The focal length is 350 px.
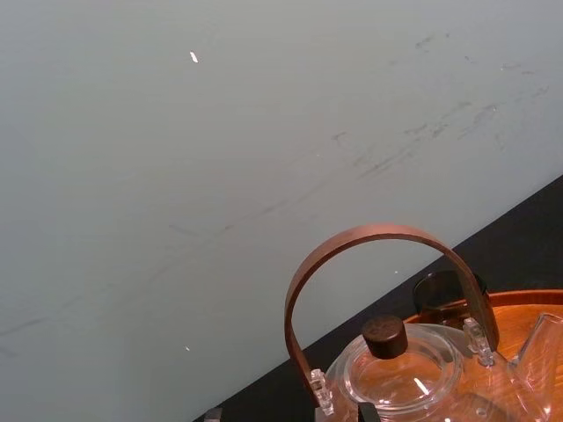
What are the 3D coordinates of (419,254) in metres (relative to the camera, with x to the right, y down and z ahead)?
(0.178, 0.058, 0.461)

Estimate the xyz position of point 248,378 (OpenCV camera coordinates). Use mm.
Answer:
(-47, 219, 454)

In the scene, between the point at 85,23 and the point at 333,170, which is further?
the point at 333,170

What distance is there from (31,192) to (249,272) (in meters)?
0.24

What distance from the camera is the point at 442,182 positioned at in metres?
0.45

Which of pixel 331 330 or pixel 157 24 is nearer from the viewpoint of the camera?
pixel 157 24

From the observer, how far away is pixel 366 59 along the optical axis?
39.4cm

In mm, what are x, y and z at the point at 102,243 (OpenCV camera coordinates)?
(-195, 35, 372)

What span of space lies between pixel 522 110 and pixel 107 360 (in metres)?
0.61

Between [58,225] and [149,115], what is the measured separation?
5.85 inches

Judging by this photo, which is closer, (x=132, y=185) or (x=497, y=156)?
(x=132, y=185)

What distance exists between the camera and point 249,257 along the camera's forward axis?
0.41 metres

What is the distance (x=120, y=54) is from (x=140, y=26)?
1.29 inches

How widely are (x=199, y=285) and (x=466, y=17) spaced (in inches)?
17.57

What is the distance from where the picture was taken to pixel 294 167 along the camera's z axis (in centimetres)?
40.2

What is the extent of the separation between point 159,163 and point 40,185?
0.12m

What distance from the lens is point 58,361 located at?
15.43 inches

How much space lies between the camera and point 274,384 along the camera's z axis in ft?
1.40

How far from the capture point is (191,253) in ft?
1.30

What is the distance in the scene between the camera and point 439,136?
1.438ft

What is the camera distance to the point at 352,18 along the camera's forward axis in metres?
0.38
